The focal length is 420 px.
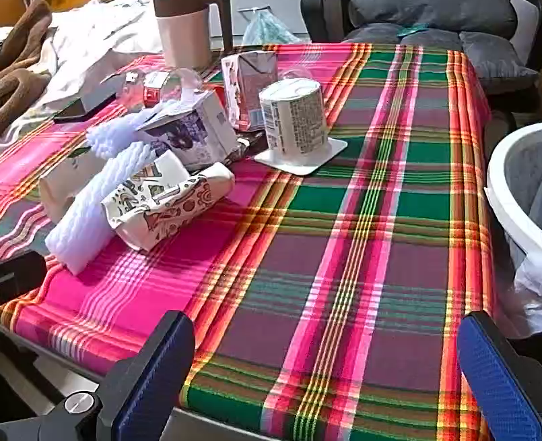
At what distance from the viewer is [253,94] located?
35.7 centimetres

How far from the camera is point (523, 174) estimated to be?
0.330m

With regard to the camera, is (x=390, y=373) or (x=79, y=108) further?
(x=79, y=108)

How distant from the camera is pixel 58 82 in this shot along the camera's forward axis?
0.914 metres

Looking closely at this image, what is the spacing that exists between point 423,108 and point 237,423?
1.129 ft

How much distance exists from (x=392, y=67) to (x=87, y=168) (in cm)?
39.3

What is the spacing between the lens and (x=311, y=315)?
215 millimetres

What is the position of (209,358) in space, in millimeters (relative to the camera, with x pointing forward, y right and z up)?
(200, -32, -69)

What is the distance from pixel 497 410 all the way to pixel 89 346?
0.201 meters

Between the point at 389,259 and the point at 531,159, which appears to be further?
the point at 531,159

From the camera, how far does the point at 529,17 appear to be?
2.529ft

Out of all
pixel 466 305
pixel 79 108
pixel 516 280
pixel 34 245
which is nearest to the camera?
pixel 466 305

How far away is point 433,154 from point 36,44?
64.36 inches

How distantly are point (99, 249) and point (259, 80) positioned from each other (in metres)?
0.198

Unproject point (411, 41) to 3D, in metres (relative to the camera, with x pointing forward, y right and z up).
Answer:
(0.735, 0.271, 0.357)

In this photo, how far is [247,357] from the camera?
200mm

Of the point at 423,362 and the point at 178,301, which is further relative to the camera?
the point at 178,301

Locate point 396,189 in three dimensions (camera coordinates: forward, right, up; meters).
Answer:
(0.293, 0.092, 0.022)

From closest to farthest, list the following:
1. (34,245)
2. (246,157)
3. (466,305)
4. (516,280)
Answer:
(466,305) < (516,280) < (34,245) < (246,157)

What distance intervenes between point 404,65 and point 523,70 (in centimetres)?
28.1

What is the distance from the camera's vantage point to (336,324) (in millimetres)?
208

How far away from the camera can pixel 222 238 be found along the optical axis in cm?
27.8

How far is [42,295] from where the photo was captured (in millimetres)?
258
